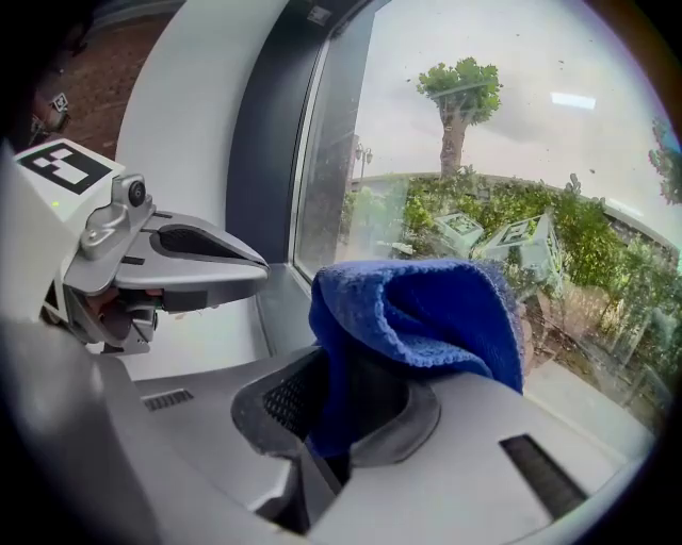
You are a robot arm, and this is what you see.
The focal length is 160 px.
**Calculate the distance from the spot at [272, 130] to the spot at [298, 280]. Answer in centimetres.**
28.0

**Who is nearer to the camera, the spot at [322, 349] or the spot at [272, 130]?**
spot at [322, 349]

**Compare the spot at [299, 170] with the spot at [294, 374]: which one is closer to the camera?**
spot at [294, 374]

